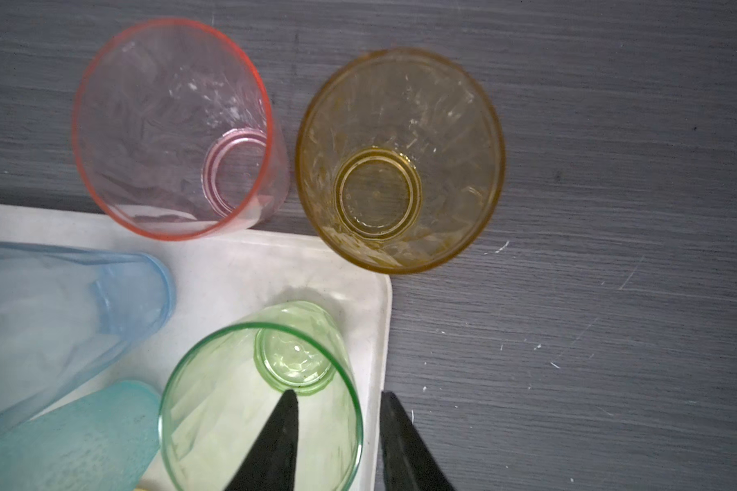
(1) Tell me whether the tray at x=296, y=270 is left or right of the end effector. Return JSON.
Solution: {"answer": "left"}
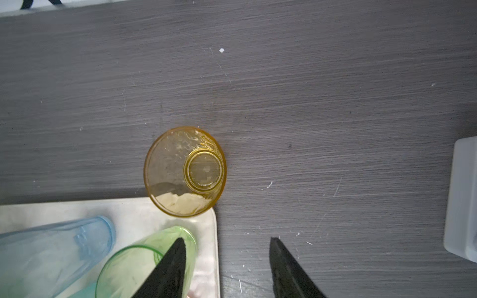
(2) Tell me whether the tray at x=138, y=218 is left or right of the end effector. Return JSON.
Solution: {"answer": "left"}
